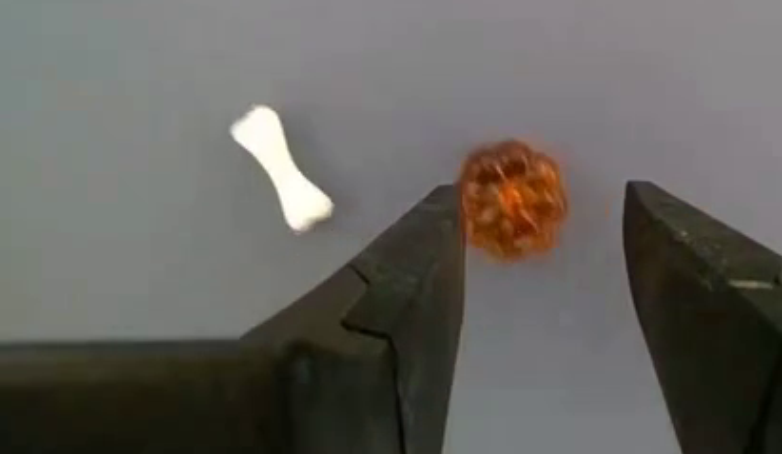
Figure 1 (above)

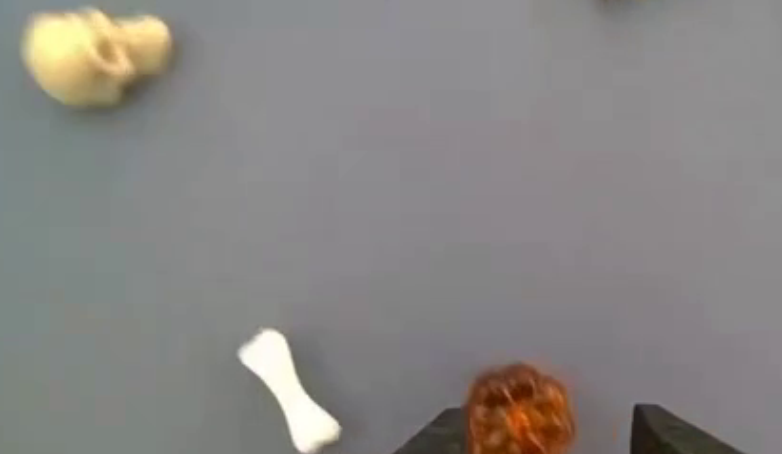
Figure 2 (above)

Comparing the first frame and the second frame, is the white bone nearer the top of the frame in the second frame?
no
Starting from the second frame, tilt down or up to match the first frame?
down
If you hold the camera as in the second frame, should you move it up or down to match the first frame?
down
